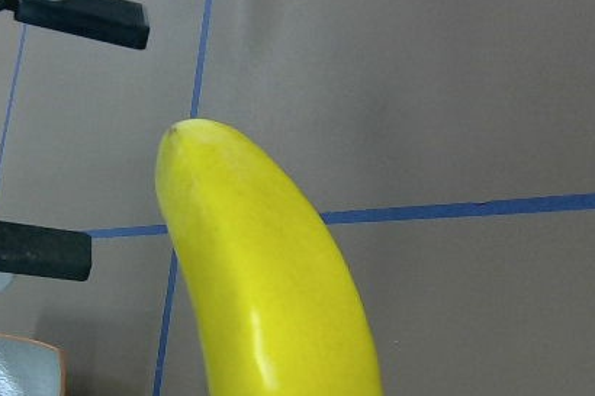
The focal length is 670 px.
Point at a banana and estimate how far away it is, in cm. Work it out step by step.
Position in the image: (285, 331)
Endpoints: (205, 363), (370, 337)
Size in the image = sqrt((370 - 205)^2 + (363 - 337)^2) = 167 px
Physical size: about 3.9 cm
Depth = focal length * physical size / size in the image = 670 * 3.9 / 167 = 15.6 cm
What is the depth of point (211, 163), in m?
0.18
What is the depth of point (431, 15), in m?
0.52
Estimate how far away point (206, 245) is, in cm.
16.8
